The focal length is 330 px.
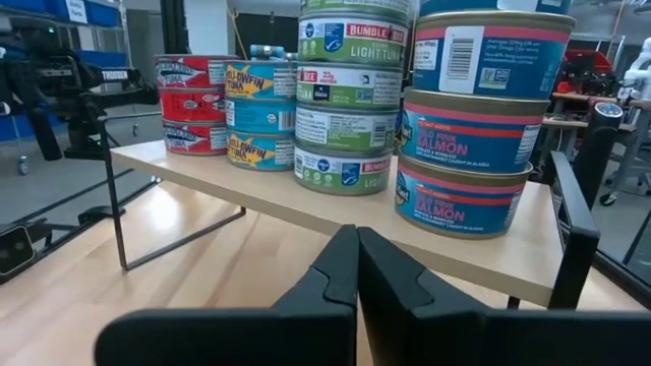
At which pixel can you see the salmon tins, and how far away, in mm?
(478, 121), 176 mm

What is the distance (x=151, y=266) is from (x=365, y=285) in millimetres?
390

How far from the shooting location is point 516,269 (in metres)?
0.173

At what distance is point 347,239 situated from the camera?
0.308 ft

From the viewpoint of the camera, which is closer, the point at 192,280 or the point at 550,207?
the point at 550,207

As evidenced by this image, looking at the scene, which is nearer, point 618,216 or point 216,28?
point 618,216

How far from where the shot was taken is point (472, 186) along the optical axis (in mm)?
188

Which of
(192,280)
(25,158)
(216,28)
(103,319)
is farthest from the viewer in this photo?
(216,28)

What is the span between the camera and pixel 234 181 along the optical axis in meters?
0.272

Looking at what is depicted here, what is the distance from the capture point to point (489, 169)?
0.183m

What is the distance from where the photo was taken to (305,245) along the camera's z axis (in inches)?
18.55

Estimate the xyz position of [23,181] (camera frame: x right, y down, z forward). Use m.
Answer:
(-2.464, -0.037, 2.638)

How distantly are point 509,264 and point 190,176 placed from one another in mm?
243

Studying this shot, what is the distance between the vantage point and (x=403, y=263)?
0.078 metres

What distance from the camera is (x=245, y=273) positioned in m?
0.397

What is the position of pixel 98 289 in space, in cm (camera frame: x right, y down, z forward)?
(-24.9, 11.2, 35.3)

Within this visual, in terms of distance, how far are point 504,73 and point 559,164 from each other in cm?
14.5

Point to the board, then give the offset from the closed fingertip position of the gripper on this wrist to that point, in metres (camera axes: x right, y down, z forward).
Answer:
(304, 207), offset (-0.026, -0.003, 0.123)

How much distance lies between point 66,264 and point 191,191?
0.857 feet
